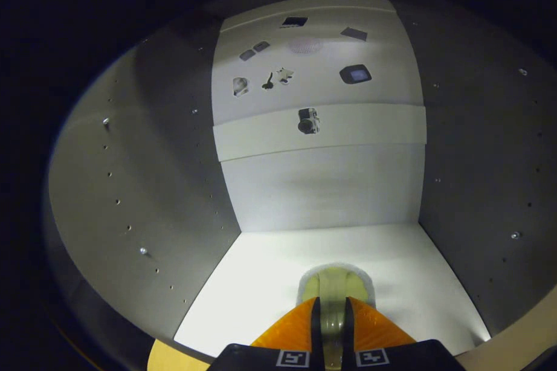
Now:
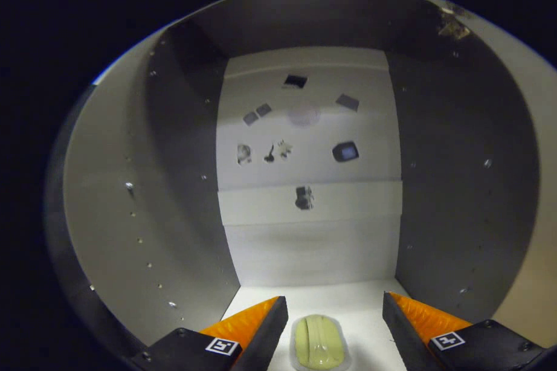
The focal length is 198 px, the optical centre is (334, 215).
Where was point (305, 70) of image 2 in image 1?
[305, 13]
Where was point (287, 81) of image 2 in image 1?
[285, 23]
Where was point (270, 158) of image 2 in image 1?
[269, 85]
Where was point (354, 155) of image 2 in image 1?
[366, 77]
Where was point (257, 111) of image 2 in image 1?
[254, 48]
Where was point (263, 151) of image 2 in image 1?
[261, 81]
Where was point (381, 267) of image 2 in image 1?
[403, 209]
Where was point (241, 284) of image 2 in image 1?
[242, 230]
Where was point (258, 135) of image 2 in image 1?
[256, 67]
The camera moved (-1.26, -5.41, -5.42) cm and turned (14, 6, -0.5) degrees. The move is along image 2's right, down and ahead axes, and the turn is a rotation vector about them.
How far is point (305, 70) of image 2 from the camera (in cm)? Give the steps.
Same point in image 1: (305, 13)
Lens distortion: too large to triangulate
Depth ~ 28.7 cm
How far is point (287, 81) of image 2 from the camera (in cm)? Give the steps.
Same point in image 1: (285, 23)
Lens distortion: too large to triangulate
Depth ~ 29.0 cm
